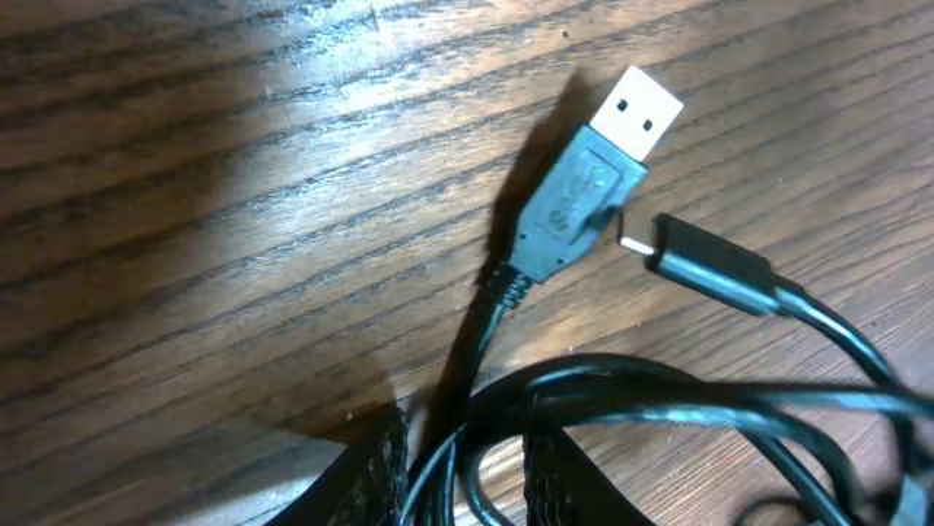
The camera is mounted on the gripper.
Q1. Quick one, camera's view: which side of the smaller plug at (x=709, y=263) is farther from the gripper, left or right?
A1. Right.

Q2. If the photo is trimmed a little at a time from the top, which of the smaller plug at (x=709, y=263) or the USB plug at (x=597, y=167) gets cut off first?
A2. The USB plug.

